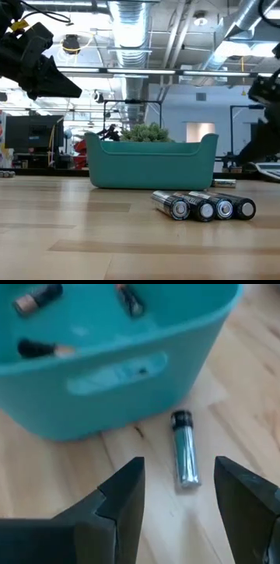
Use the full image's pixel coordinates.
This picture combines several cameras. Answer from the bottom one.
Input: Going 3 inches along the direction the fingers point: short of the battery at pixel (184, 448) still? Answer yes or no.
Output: No
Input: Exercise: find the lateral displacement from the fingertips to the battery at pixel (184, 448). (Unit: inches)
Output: 0.3 inches to the right
